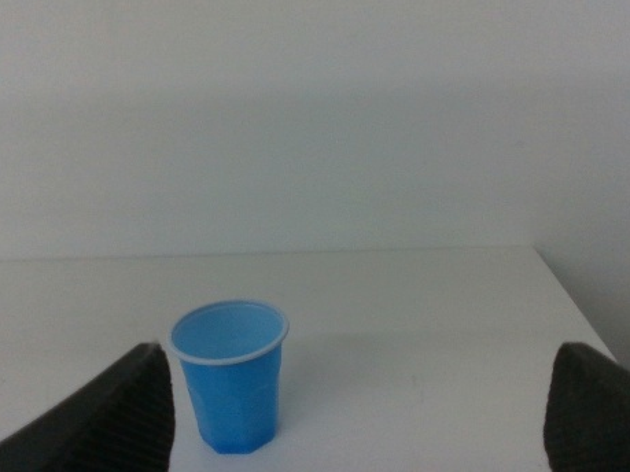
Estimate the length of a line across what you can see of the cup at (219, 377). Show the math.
Real size ≈ 5.5 cm
Edges: (185, 377), (279, 377)
Apparent size = 279 - 185 = 94 px
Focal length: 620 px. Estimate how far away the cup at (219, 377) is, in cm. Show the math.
Distance from the camera = focal length × real size / apparent size = 620 × 5.5 / 94 = 36.3 cm
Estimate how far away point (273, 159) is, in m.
0.621
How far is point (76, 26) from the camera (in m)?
0.572
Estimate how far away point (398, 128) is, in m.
0.608
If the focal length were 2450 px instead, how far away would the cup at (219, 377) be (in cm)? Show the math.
Distance from the camera = focal length × real size / apparent size = 2450 × 5.5 / 94 = 143.4 cm
